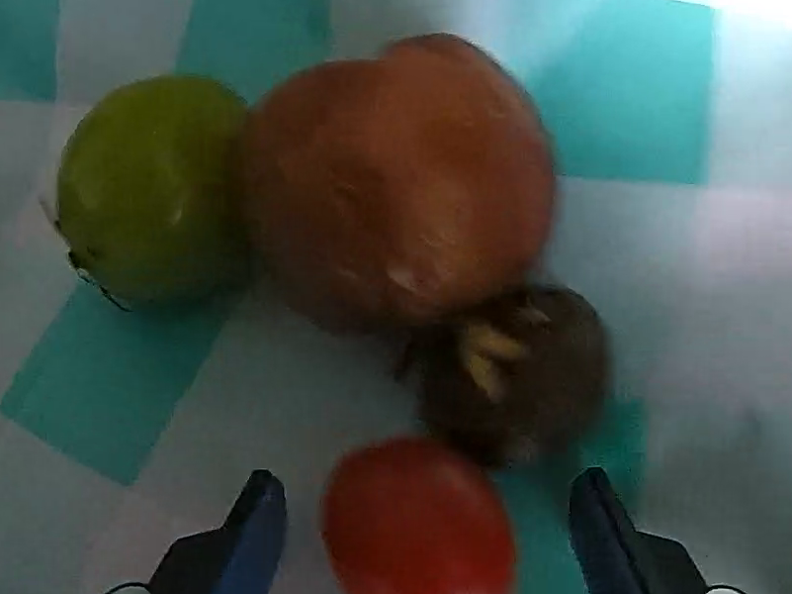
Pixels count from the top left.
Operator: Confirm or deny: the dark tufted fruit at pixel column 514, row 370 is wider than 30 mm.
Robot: yes
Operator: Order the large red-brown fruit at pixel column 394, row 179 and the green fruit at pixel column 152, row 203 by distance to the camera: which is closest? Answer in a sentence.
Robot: The large red-brown fruit is in front.
